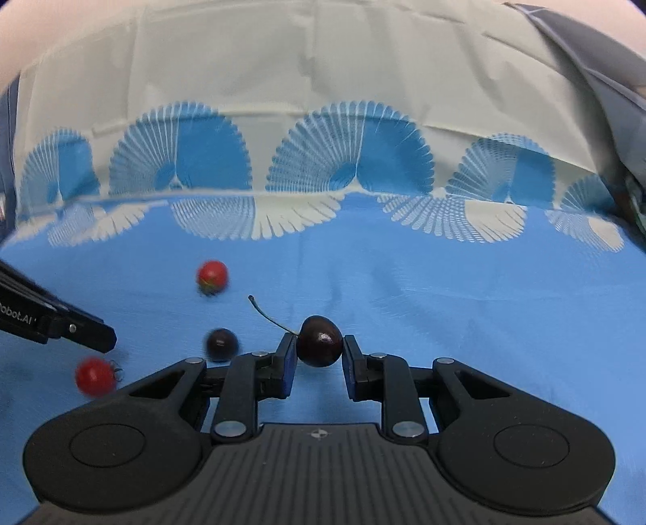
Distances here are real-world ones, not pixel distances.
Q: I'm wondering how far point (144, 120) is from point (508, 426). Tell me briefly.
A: It comes to 0.568 m.
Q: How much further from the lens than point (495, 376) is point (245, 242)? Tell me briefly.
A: by 0.164 m
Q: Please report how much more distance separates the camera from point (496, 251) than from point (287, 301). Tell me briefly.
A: I'd say 0.066 m.
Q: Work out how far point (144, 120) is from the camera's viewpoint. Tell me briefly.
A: It's roughly 0.403 m from the lens.
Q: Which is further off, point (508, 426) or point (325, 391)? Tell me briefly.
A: Point (325, 391) is more distant.
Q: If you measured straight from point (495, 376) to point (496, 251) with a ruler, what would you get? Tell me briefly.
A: That's roughly 0.197 m.
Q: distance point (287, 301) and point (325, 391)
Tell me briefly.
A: I'd say 0.097 m.
